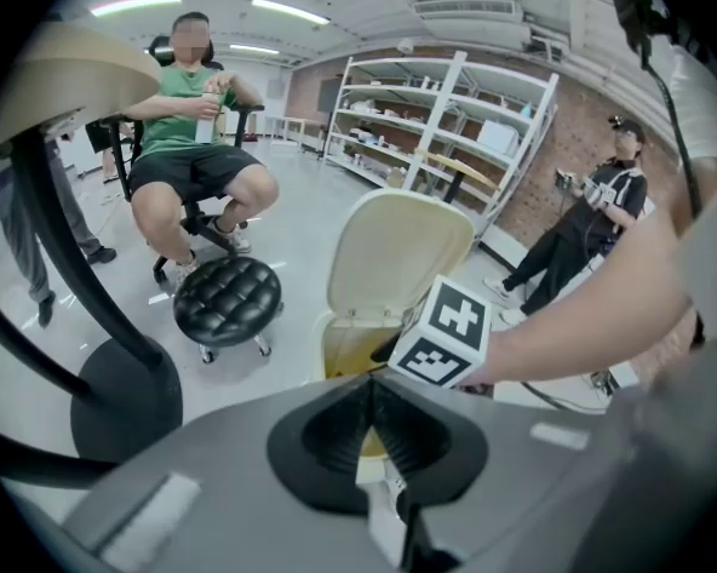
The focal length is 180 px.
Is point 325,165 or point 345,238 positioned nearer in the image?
point 345,238

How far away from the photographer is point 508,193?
1518 millimetres

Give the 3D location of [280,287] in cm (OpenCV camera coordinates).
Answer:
(-25.1, 0.4, 56.3)

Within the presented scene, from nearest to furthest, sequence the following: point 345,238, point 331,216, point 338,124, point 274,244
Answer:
point 345,238
point 274,244
point 331,216
point 338,124

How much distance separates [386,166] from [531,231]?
2286 millimetres

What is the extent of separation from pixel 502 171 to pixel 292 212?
2.258m

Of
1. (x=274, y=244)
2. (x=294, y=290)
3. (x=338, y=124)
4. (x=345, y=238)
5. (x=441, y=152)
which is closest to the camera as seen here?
(x=345, y=238)

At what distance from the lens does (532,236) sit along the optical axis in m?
1.535

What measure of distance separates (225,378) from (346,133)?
3.923 metres

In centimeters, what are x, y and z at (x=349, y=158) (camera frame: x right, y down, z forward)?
(-16.9, -218.4, 271.4)

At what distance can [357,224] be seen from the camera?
0.188m

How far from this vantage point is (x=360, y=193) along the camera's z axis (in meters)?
2.115

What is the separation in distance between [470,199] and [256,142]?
16.907 ft

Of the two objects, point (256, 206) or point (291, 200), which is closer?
point (256, 206)

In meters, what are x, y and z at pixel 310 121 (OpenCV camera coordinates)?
(-1.101, -3.667, 3.163)

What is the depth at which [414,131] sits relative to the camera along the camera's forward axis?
1.918 metres

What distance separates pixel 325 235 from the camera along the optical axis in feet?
4.061

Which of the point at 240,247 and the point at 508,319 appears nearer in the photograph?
the point at 240,247

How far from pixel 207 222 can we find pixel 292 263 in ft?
1.693

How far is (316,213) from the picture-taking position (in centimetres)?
144.0

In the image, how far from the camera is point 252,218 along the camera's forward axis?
1.159m

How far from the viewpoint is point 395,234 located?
0.668ft

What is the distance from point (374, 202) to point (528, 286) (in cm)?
229.5
